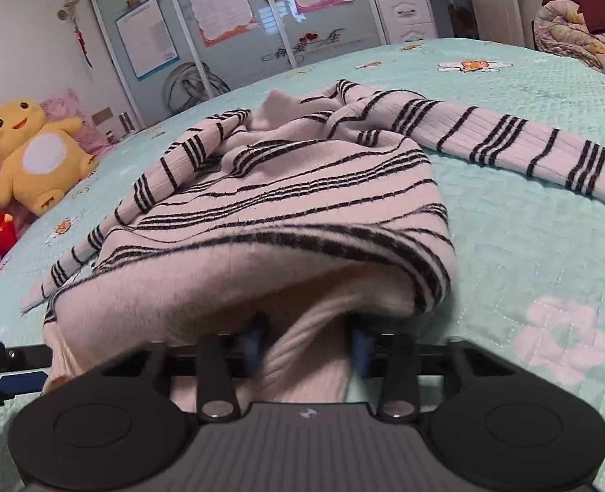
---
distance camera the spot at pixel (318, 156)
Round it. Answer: 30 centimeters.
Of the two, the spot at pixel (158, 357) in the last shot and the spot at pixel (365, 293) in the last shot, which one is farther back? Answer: The spot at pixel (365, 293) in the last shot.
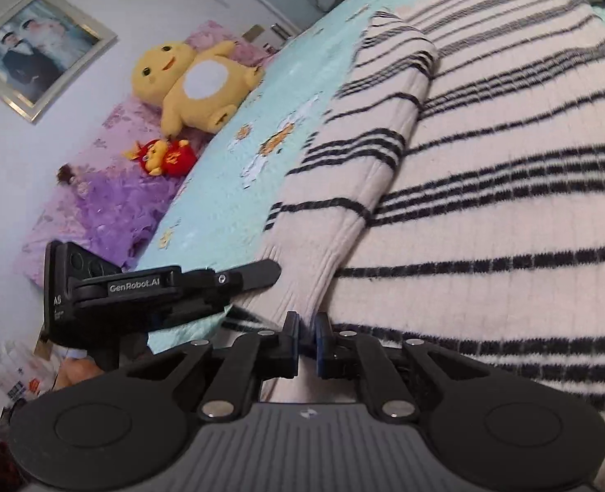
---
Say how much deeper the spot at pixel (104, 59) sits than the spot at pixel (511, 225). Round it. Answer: 112 centimeters.
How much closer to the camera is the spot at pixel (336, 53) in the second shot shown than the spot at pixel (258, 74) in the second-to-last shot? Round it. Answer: 148 centimeters.
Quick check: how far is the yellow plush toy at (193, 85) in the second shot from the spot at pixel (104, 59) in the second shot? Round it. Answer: 74 centimeters.
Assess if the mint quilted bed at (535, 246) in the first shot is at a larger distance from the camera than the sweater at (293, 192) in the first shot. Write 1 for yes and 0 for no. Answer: 0
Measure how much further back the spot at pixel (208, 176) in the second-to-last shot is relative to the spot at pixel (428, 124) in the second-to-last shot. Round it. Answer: 13 centimeters.
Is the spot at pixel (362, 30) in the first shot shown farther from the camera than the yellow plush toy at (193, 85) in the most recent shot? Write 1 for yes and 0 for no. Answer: 1
